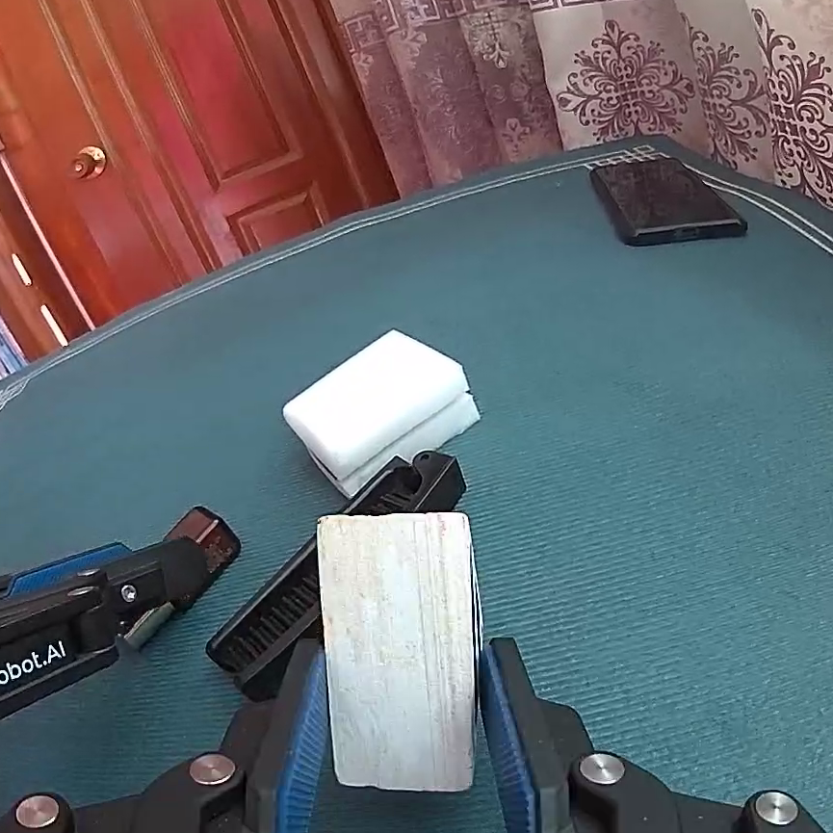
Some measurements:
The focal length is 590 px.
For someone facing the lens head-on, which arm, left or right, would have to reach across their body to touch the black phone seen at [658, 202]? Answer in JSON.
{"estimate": "right"}
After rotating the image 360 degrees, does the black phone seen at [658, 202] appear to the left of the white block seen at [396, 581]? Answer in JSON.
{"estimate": "no"}
